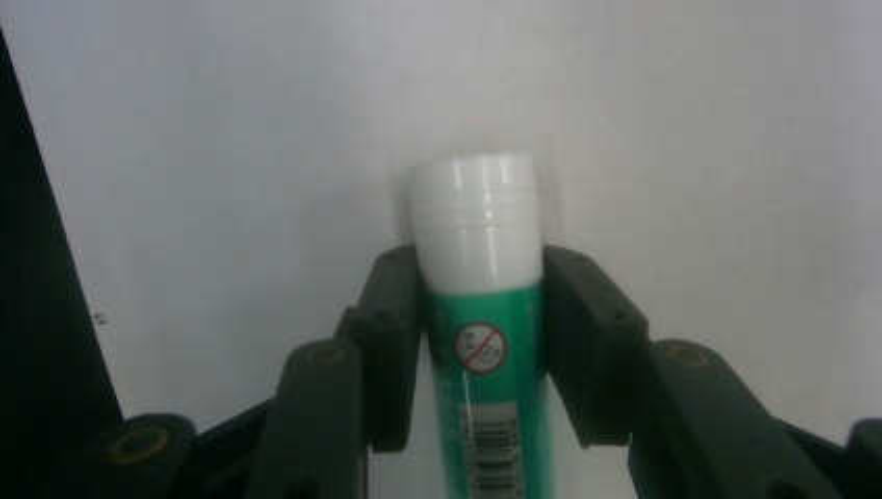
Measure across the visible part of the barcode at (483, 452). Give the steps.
Physical span ~ 1.1 cm
Endpoints: (465, 454), (519, 449)
Span in the image = sqrt((519 - 465)**2 + (454 - 449)**2) = 54 px
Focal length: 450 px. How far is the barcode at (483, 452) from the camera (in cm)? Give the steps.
Distance from the camera = focal length * physical span / span in the image = 450 * 1.1 / 54 = 9.2 cm
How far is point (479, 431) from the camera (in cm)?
9.0
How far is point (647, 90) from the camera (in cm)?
10.7
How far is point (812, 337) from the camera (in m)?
0.117
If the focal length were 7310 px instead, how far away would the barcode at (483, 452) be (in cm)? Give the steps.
Distance from the camera = focal length * physical span / span in the image = 7310 * 1.1 / 54 = 148.9 cm
